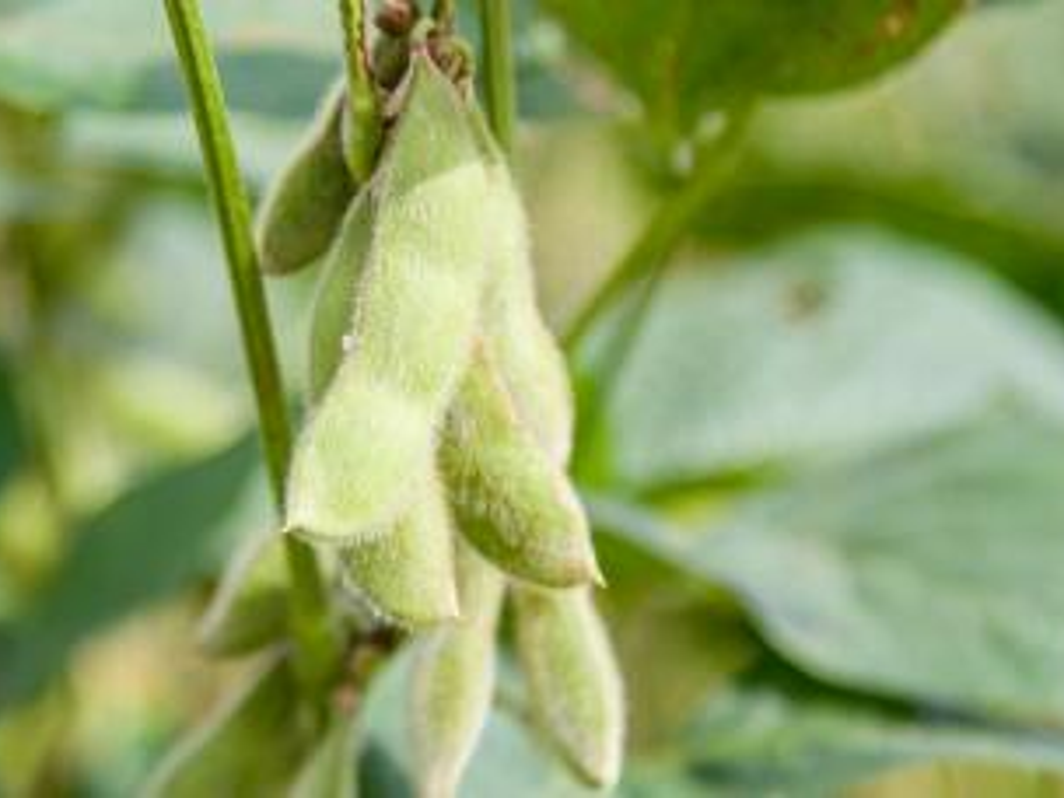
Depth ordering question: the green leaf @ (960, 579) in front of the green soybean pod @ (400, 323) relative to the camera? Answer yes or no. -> No.
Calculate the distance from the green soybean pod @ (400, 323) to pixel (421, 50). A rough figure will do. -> 1 inch.
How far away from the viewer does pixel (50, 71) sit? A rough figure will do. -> 20 inches.
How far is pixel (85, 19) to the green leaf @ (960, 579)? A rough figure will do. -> 5 inches.
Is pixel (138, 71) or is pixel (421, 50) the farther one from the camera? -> Pixel (138, 71).
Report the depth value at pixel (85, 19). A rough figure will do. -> 20 inches.
